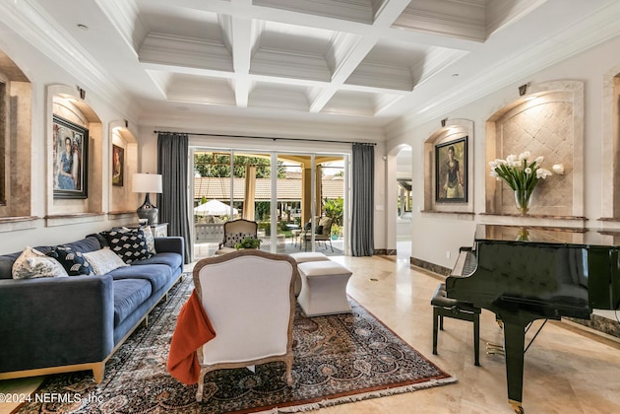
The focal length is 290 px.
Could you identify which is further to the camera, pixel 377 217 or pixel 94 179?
pixel 377 217

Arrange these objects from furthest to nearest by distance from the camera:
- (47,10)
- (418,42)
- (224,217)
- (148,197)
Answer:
1. (224,217)
2. (148,197)
3. (418,42)
4. (47,10)

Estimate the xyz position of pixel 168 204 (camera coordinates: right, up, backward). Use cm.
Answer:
(-280, 5, -579)

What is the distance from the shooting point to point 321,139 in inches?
263

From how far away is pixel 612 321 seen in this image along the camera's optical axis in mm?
2733

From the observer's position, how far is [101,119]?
13.6 ft

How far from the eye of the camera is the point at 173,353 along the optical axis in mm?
1763

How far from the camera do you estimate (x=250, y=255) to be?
1749 mm

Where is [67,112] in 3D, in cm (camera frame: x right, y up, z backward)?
(-300, 116, -360)

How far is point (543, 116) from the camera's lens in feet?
11.8

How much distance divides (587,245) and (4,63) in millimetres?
4563

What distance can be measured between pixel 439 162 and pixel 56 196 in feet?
18.6

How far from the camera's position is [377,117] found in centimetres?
611

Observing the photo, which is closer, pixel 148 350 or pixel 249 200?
pixel 148 350

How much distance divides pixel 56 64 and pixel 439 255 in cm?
588

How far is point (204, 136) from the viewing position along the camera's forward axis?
19.8ft

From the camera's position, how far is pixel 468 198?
14.9 feet

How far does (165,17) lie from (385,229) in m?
5.77

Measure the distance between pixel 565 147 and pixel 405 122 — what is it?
311cm

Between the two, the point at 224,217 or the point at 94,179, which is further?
the point at 224,217

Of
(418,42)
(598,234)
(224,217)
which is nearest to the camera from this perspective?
(598,234)

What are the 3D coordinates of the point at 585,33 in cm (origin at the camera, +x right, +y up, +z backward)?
(272, 172, -288)

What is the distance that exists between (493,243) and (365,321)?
5.53ft
